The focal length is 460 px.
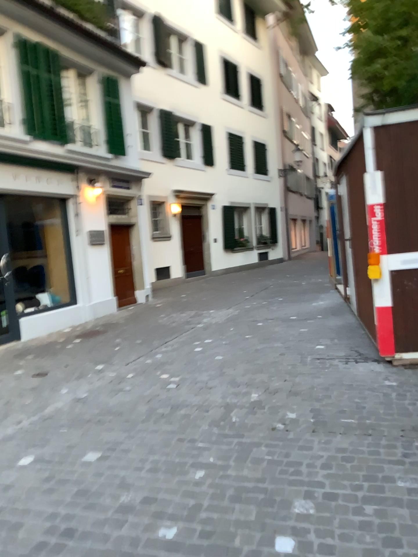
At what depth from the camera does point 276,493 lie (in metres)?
2.48

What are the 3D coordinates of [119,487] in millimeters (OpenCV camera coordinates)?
(-522, 1272, 2734)

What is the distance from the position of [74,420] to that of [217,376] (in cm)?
148

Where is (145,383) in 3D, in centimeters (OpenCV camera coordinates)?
(-63, 113, 472)

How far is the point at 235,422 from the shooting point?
3494 millimetres

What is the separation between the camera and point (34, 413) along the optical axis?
4172 millimetres

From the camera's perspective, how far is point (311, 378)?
431cm

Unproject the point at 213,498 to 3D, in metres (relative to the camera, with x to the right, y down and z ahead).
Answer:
(0.03, 1.23, 2.51)

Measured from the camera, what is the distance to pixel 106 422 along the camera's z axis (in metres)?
3.78

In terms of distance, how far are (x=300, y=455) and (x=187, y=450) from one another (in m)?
0.76

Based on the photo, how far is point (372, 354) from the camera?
4832mm

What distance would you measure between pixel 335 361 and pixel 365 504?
254cm

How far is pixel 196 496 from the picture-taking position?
8.38 feet

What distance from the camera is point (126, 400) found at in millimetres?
4254

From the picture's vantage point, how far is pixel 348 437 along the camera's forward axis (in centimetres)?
305
